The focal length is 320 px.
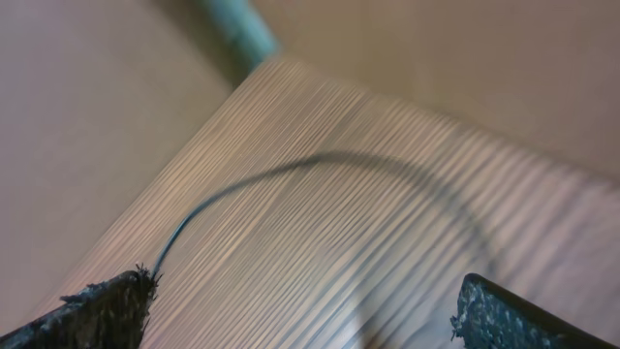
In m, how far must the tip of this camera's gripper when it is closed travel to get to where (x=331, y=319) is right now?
0.114

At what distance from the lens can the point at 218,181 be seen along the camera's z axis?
0.305 m

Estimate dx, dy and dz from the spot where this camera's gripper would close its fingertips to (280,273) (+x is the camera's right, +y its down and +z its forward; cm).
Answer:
(-1.9, 3.7, 13.1)

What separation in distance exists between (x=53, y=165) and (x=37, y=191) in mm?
30

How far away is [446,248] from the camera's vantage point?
18.2 centimetres

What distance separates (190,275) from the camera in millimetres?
265

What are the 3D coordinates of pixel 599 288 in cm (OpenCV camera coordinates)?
(13.5, 5.3, 14.4)

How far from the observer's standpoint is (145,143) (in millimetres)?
344

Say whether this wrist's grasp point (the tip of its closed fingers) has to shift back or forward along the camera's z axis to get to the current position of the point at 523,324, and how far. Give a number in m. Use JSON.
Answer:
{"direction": "back", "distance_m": 0.027}

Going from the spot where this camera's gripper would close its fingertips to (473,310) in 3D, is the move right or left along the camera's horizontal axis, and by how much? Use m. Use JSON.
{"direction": "right", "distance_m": 0.047}

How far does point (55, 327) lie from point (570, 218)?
211mm

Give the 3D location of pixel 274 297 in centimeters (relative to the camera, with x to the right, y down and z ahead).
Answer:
(-2.3, 8.6, 21.9)

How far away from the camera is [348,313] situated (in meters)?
0.191

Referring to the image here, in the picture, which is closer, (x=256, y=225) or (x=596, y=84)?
(x=596, y=84)

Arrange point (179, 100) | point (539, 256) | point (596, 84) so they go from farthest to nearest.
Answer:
point (179, 100) → point (539, 256) → point (596, 84)

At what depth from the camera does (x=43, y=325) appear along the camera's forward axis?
60mm

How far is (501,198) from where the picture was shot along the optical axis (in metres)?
0.181

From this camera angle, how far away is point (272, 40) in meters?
0.357

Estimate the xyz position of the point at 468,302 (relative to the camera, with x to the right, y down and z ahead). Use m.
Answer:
(0.047, 0.037, 0.090)

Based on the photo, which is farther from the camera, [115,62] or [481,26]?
[115,62]

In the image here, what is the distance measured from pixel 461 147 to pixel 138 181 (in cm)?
33.0

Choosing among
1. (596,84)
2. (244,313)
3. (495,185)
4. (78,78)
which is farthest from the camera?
(78,78)

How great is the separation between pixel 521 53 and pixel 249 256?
21.2cm

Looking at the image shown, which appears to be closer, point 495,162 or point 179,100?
point 495,162

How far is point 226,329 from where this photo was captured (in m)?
0.225

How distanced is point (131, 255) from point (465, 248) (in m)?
0.303

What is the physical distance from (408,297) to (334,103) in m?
0.172
